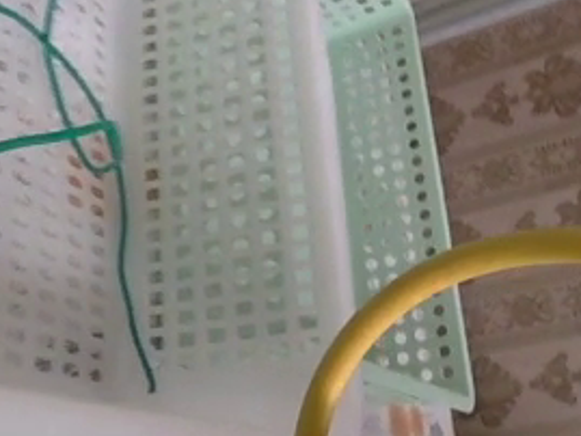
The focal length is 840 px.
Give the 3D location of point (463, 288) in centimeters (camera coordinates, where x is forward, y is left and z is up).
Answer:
(85.3, -17.4, -7.1)

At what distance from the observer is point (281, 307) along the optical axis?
366 mm

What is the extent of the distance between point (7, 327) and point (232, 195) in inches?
4.67

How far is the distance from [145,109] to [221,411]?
157 millimetres

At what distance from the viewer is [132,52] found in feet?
1.426

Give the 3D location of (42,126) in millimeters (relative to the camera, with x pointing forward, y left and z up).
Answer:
(372, 110, 41)

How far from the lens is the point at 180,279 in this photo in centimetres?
38.5

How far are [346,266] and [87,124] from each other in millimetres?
139

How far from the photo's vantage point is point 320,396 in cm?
8.1

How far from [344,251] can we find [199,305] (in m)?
0.069

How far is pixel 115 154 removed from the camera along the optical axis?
0.405 m

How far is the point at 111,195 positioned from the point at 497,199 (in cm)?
54.0

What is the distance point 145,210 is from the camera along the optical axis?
0.402 metres

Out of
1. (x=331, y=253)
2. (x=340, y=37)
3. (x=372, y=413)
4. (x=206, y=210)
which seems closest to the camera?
(x=331, y=253)

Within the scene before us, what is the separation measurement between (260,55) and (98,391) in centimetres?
17.8

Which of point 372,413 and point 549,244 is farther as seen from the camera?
point 372,413

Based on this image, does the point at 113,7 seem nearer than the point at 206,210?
No

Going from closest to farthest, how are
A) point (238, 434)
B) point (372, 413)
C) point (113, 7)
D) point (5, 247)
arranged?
point (238, 434), point (5, 247), point (113, 7), point (372, 413)

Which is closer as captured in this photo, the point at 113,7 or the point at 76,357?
the point at 76,357

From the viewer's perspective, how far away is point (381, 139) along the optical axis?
0.659 meters

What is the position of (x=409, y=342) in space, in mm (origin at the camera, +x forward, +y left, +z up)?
(600, -84, -88)

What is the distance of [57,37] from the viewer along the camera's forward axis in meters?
0.395

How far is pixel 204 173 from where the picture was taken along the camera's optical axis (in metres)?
0.400
